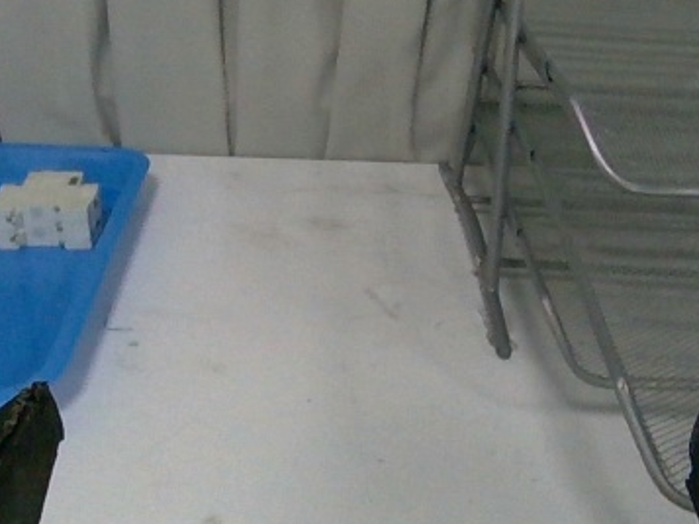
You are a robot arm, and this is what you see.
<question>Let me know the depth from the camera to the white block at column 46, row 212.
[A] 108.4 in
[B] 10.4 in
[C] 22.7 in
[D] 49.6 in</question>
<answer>C</answer>
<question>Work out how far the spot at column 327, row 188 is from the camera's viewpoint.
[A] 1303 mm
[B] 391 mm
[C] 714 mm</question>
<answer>C</answer>
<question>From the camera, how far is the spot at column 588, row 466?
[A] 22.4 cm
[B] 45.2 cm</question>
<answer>B</answer>
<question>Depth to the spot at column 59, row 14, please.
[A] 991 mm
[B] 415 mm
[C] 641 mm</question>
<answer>C</answer>
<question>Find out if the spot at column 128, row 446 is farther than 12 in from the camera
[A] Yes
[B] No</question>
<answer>A</answer>
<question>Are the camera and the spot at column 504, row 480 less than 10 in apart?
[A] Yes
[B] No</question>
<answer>B</answer>
